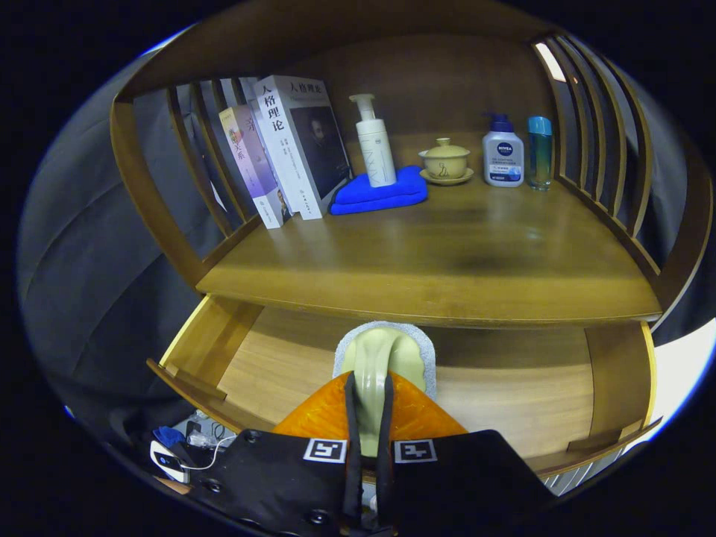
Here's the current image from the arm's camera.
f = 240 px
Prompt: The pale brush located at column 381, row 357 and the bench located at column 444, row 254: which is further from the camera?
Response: bench

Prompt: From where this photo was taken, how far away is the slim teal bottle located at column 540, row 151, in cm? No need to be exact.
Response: 24

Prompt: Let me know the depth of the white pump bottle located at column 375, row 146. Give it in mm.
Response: 318

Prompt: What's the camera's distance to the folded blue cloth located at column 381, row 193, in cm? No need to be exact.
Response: 32

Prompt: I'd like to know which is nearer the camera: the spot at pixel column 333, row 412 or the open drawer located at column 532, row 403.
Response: spot at pixel column 333, row 412

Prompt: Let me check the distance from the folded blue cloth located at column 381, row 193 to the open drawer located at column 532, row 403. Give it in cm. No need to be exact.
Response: 36

